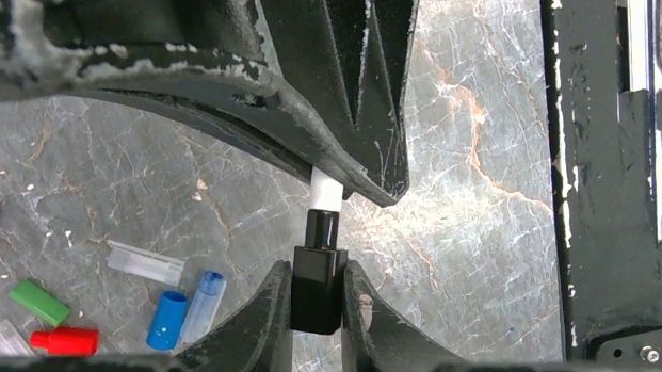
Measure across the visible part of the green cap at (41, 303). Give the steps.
Physical size ≈ 3.1 cm
Endpoints: (16, 286), (64, 319)
Apparent size = sqrt((64 - 16)^2 + (319 - 286)^2) = 58 px
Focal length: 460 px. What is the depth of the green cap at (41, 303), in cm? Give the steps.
Depth = focal length * physical size / apparent size = 460 * 3.1 / 58 = 24.6 cm
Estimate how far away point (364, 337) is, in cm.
8.7
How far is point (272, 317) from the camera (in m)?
0.10
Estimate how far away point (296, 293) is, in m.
0.13
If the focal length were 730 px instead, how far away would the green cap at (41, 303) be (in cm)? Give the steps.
Depth = focal length * physical size / apparent size = 730 * 3.1 / 58 = 39.0 cm
